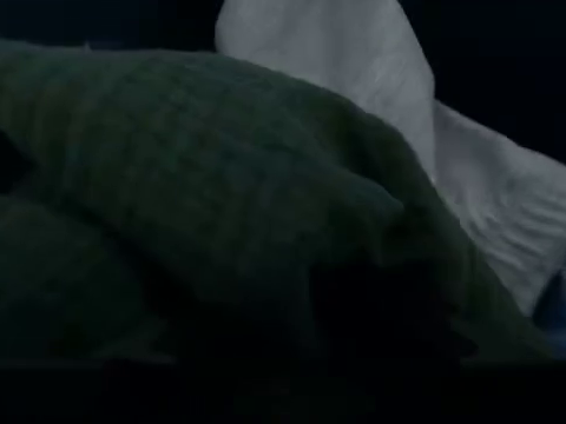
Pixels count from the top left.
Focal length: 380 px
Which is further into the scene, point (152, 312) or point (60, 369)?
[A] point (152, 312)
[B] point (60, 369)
[A]
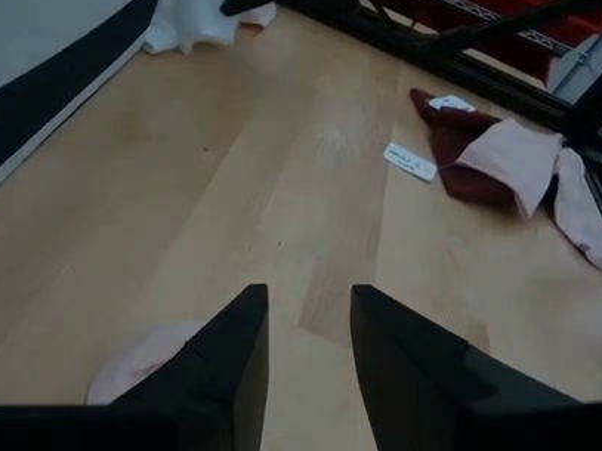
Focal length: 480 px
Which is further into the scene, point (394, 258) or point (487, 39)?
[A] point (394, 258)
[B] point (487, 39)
[B]
